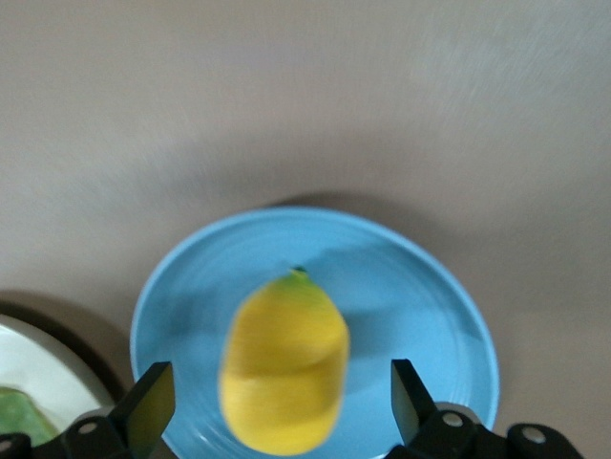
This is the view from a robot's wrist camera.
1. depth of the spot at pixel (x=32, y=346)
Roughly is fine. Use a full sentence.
Relative to the camera, the spot at pixel (x=32, y=346) sits at a depth of 255mm.
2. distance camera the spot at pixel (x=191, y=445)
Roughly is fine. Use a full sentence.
The depth of the spot at pixel (x=191, y=445) is 250mm.
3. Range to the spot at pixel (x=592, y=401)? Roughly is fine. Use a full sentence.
The estimated depth of the spot at pixel (x=592, y=401) from the camera is 208mm.
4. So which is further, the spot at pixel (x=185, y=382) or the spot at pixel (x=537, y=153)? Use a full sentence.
Seen from the camera, of the spot at pixel (x=185, y=382) and the spot at pixel (x=537, y=153) the further one is the spot at pixel (x=185, y=382).
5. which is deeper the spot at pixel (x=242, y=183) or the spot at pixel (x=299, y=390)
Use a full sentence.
Comparing how far the spot at pixel (x=242, y=183) and the spot at pixel (x=299, y=390) are from the camera, the farther is the spot at pixel (x=242, y=183).
